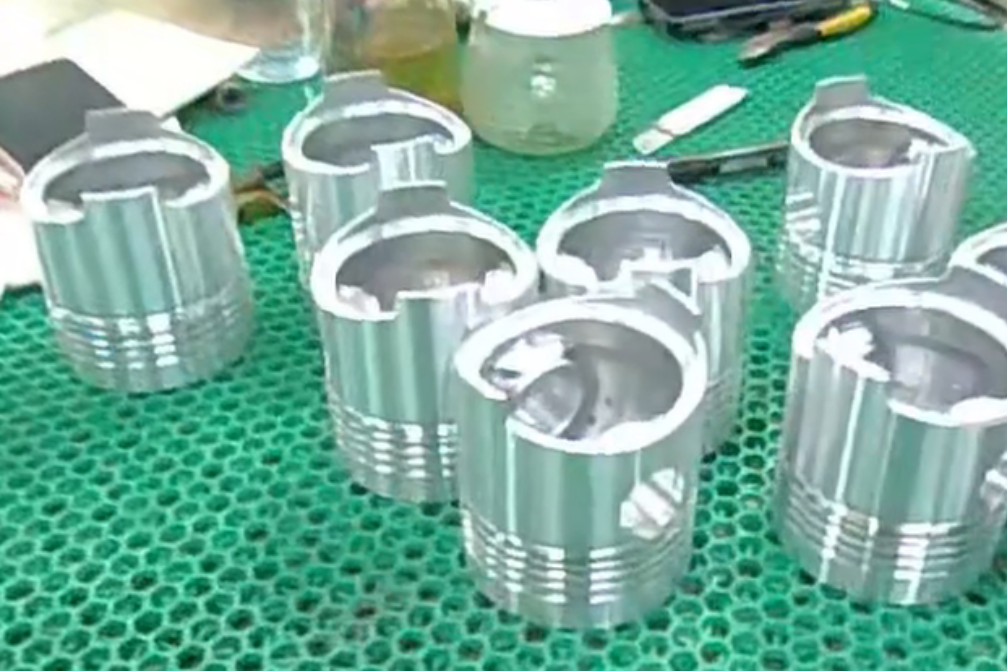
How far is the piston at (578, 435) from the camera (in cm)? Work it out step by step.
Endpoints: (578, 297), (578, 628)
Physical span ~ 11.9 cm
Span in the image = 628 - 297 = 331 px
Focal length ~ 1190 px
Depth = focal length * physical span / span in the image = 1190 * 11.9 / 331 = 42.8 cm
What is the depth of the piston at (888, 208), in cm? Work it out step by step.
Endpoints: (862, 75), (862, 284)
Physical span ~ 10.4 cm
Span in the image = 284 - 75 = 209 px
Depth = focal length * physical span / span in the image = 1190 * 10.4 / 209 = 59.2 cm
